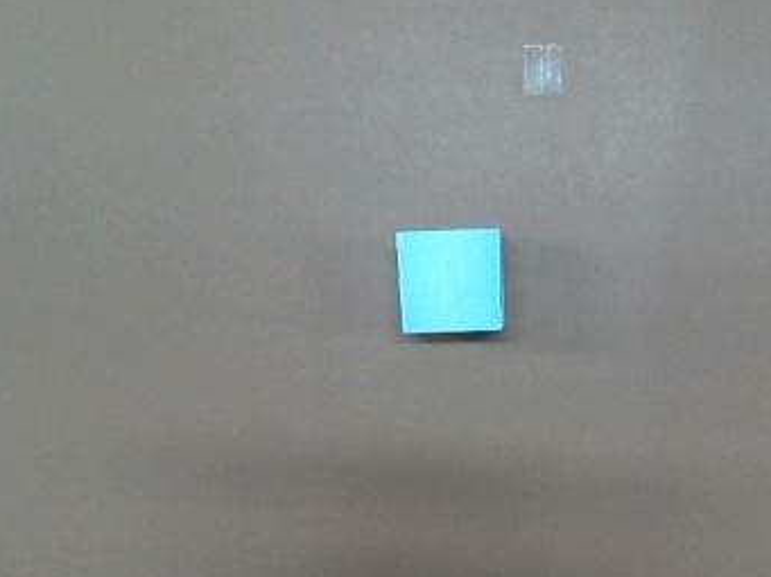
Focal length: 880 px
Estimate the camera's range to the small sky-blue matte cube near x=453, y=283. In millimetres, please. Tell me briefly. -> The small sky-blue matte cube near x=453, y=283 has a depth from the camera of 529 mm.
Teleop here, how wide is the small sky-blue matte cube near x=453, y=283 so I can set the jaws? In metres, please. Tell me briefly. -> The physical width of the small sky-blue matte cube near x=453, y=283 comes out to 0.063 m.
